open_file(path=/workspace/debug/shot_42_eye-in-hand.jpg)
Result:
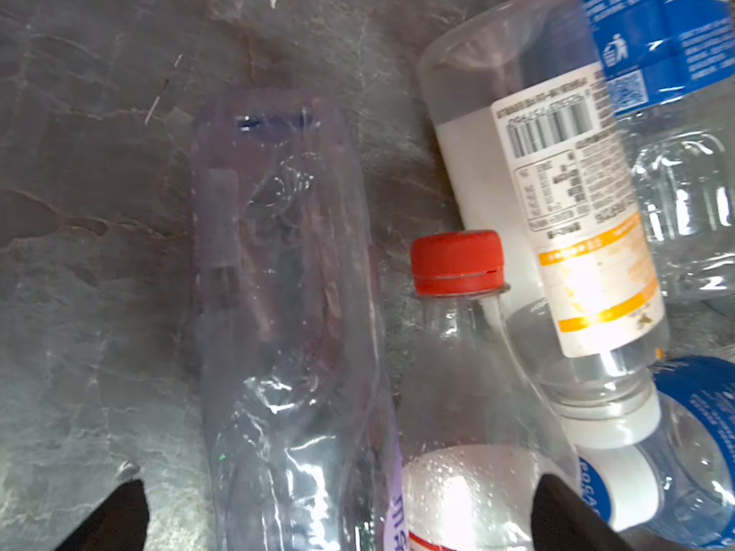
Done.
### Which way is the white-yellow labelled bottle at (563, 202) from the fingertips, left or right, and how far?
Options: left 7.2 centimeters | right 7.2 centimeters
right 7.2 centimeters

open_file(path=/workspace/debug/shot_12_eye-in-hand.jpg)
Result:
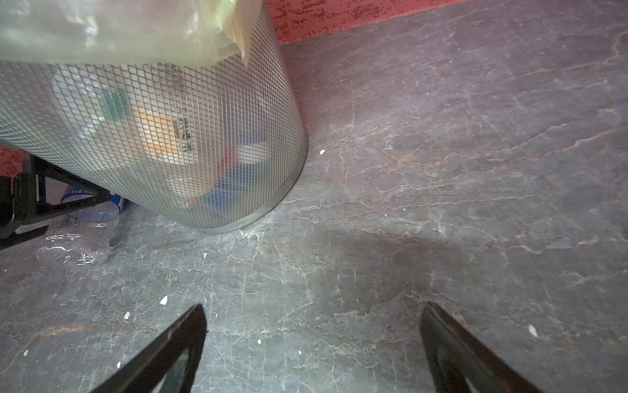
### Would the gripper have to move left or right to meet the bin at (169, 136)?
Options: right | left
left

